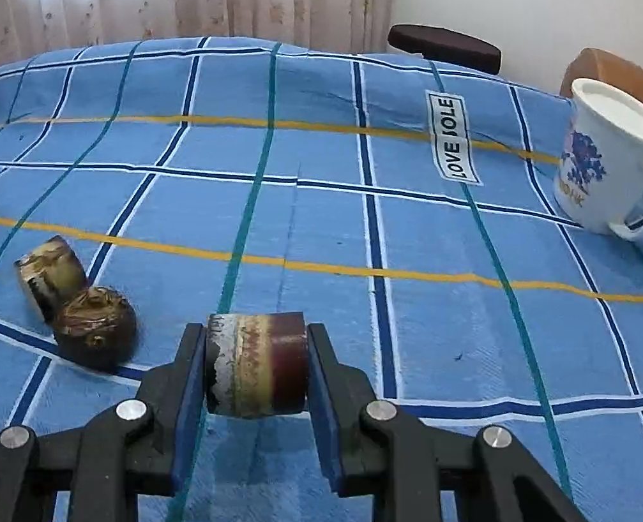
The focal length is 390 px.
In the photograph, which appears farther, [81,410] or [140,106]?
[140,106]

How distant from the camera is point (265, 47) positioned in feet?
1.089

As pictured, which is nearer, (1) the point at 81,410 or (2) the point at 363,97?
(1) the point at 81,410

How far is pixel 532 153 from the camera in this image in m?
0.313

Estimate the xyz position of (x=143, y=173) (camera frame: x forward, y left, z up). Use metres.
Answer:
(0.261, 0.129, 0.064)

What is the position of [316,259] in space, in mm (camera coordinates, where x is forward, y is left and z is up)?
(212, 3, 1)

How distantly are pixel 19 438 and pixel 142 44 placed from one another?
414 millimetres

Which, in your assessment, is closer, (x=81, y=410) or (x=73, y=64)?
(x=81, y=410)

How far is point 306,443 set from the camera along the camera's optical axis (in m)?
0.138

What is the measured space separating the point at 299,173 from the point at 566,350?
0.208 metres

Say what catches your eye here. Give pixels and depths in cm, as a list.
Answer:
- table (375,210): 24.9 cm
- dark glossy round fruit (94,327): 14.2 cm

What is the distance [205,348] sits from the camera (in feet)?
0.357

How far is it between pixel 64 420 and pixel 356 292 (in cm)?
14.9

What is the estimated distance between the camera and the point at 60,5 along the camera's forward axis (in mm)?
730

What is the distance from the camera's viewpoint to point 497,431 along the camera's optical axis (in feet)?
0.249

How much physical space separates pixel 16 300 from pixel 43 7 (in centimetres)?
104.9

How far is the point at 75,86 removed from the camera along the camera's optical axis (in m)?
0.327

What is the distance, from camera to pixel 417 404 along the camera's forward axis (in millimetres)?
151
